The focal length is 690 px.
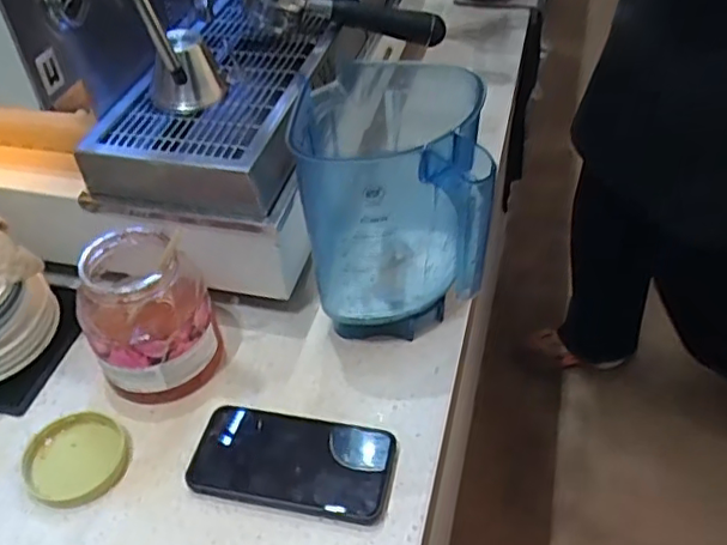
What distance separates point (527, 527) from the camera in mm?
1288

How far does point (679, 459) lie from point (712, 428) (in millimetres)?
98

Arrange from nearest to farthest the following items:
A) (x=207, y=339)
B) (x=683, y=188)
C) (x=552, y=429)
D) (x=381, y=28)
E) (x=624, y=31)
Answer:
(x=207, y=339)
(x=381, y=28)
(x=624, y=31)
(x=683, y=188)
(x=552, y=429)

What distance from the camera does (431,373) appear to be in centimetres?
62.2

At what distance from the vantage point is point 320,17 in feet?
2.396

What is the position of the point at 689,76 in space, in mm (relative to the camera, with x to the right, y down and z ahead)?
(470, -283, 998)

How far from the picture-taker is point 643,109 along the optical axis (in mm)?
1104

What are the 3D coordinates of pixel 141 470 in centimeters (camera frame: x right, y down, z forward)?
(-18.3, 16.3, 56.7)

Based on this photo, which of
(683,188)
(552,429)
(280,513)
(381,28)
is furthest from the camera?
(552,429)

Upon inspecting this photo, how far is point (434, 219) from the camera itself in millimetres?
549

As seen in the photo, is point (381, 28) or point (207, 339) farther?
point (381, 28)

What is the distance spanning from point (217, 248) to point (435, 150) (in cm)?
22.6

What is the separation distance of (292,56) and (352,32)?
0.081 metres

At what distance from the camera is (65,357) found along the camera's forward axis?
0.648m

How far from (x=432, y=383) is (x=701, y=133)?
791mm

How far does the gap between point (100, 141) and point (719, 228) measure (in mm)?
1211

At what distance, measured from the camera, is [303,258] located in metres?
0.623

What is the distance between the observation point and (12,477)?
566 mm

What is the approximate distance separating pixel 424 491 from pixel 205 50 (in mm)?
432

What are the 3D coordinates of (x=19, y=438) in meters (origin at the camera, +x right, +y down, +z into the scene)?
(-0.294, 0.142, 0.587)

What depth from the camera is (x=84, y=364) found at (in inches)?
25.26

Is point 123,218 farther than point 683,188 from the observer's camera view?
No

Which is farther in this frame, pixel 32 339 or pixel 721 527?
pixel 721 527
